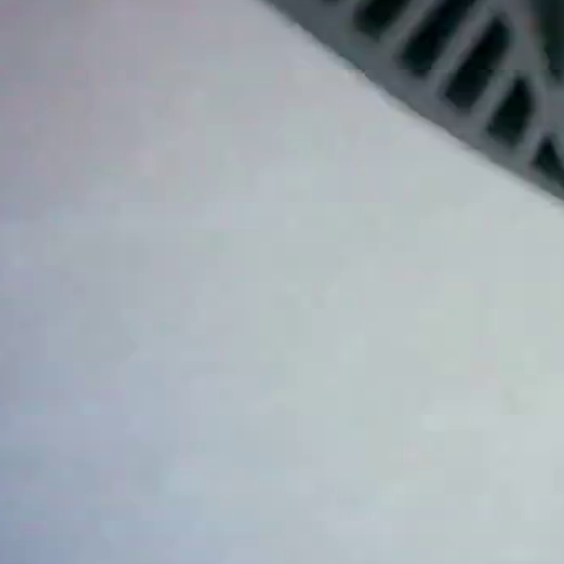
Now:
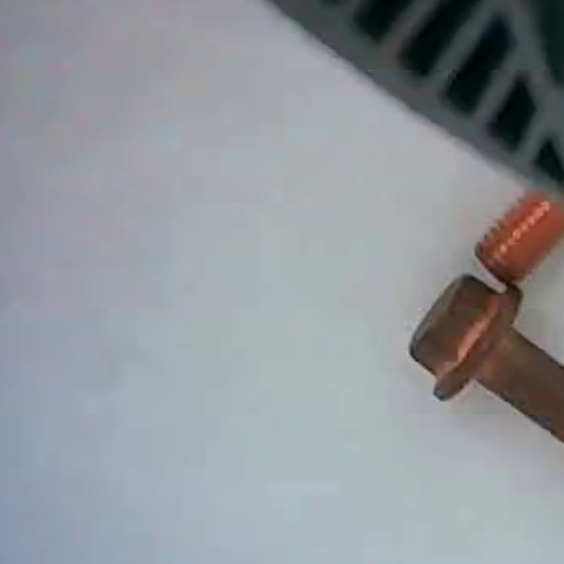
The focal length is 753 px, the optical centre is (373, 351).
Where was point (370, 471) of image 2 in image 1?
[119, 425]
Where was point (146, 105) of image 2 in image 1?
out of view
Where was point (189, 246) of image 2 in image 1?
out of view
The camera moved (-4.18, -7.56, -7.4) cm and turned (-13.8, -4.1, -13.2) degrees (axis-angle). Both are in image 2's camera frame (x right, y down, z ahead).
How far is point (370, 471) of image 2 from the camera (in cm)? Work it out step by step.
Match in image 1: (119, 425)
Lens distortion: small
With the camera's turn undone = (119, 425) rotated by (13.8, 4.1, 13.2) degrees = (185, 191)
Parallax in y = 191 − 471 = -280 px
Pixels from centre = 191 − 351 = -160 px
Depth = (focal length × move down − pixels from centre × move ahead) / parallax = (753 × (-7.56) − (-160) × (-7.4)) / (-280) = (-5692.68 − 1184) / (-280) = -6876.68 / (-280) = 24.6 cm
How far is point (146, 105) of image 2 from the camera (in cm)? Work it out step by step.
Match in image 1: out of view, so can't triangulate
Depth by eye ≈ 25.5 cm
